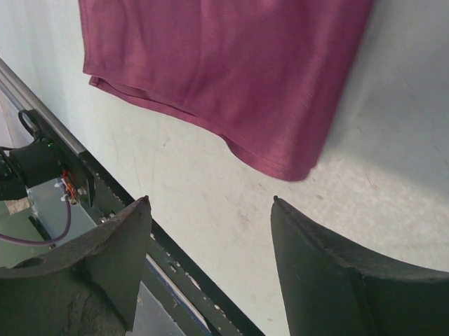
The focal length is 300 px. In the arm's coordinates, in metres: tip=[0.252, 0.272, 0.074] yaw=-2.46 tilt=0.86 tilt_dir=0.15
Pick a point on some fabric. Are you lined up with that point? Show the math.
Fabric: pixel (236, 66)
Going straight down, the gripper lands at: (277, 163)
Offset right in the image ~ -0.035 m
Offset up in the image ~ 0.053 m
Image right, in the arm's axes = (cos(yaw), sin(yaw)) = (cos(-2.46), sin(-2.46)) = (-0.777, -0.630)
Image up, in the arm's axes = (-sin(yaw), cos(yaw)) = (0.630, -0.777)
Move = offset right * image right + offset up * image up = -0.035 * (-0.777, -0.630) + 0.053 * (0.630, -0.777) = (0.061, -0.019) m
Goal = tip + move = (0.252, 0.272) + (0.061, -0.019) = (0.313, 0.253) m
Length of the move = sqrt(0.061**2 + (-0.019)**2) = 0.064 m
Lined up (within 0.02 m)? 0.064 >= 0.02, so no
